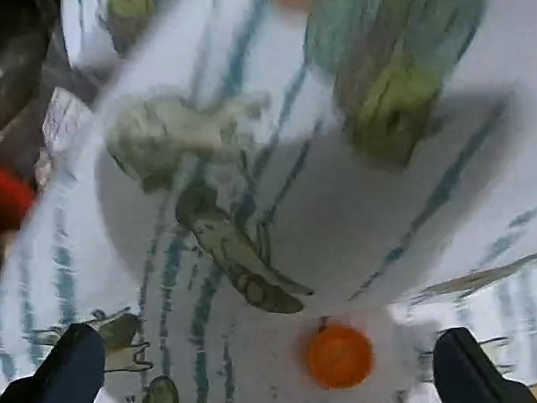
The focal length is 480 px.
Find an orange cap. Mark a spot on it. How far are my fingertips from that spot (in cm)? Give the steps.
Where the fingertips would meet: at (263, 325), depth ≈ 13.1 cm
Orange cap: at (337, 357), depth ≈ 21.7 cm
Ahead = object depth − fingertip depth = 21.7 − 13.1 = 8.6 cm
Right of the fingertips ≈ 3.5 cm
Down from the fingertips ≈ 3.9 cm
Straight-line distance = √(ahead² + right² + down²) = √(8.6² + 3.5² + 3.9²) = 10.1 cm
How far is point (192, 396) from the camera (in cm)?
21.2
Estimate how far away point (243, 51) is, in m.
0.108
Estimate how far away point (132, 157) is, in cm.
12.3
